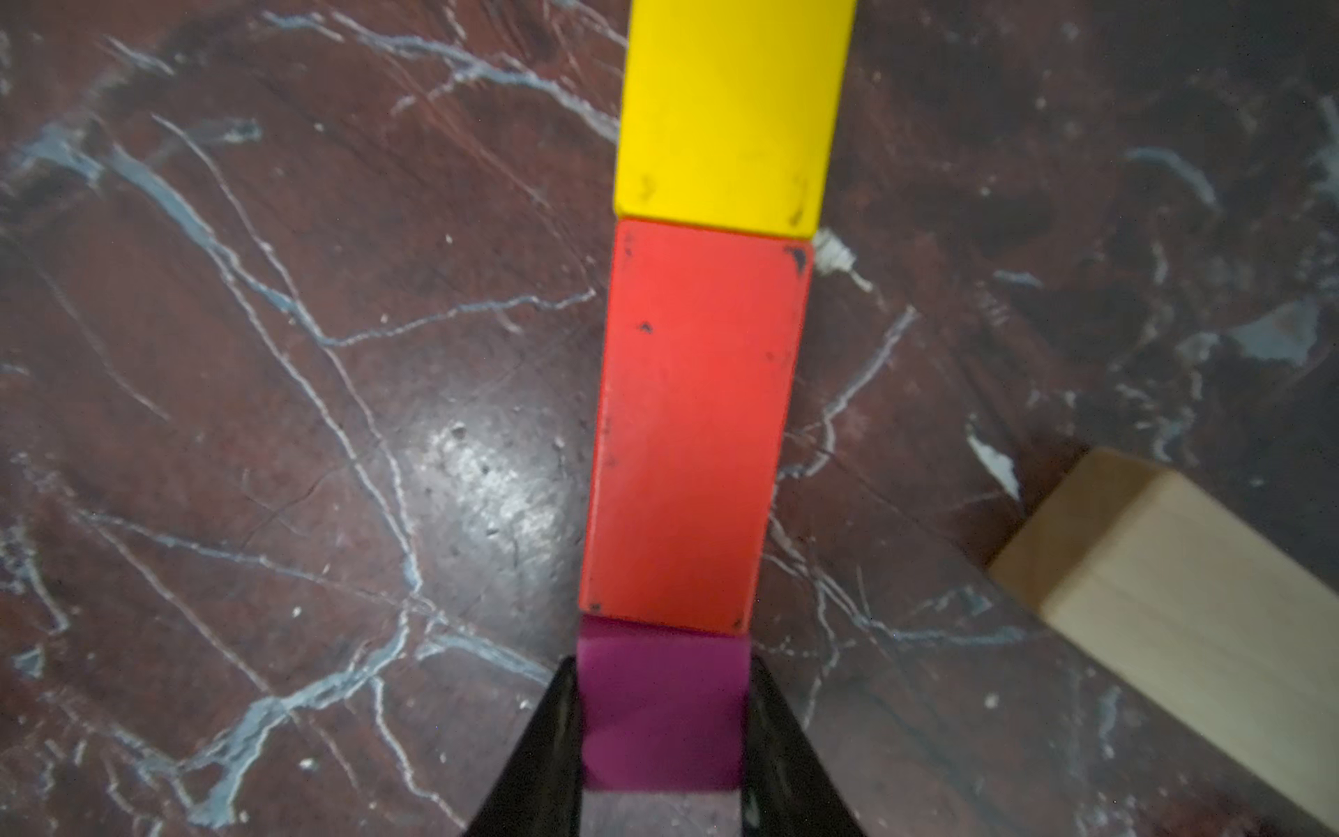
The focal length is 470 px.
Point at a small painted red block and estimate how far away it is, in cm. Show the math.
Pixel: (708, 291)
Edges: (665, 625), (716, 231)
Size in the image = sqrt((716 - 665)**2 + (625 - 231)**2) = 397 px
Actual size ~ 6.0 cm
Depth = focal length * actual size / size in the image = 470 * 6.0 / 397 = 7.1 cm
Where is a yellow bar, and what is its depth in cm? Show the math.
Pixel: (732, 85)
Edges: (624, 96), (834, 120)
Size in the image = sqrt((834 - 624)**2 + (120 - 96)**2) = 211 px
Actual size ~ 2.9 cm
Depth = focal length * actual size / size in the image = 470 * 2.9 / 211 = 6.5 cm
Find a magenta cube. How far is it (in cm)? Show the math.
Pixel: (662, 681)
Edges: (652, 792), (665, 628)
Size in the image = sqrt((665 - 652)**2 + (792 - 628)**2) = 165 px
Actual size ~ 3.1 cm
Depth = focal length * actual size / size in the image = 470 * 3.1 / 165 = 8.8 cm
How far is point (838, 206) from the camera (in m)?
0.08
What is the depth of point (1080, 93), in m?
0.07
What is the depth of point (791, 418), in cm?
8.7
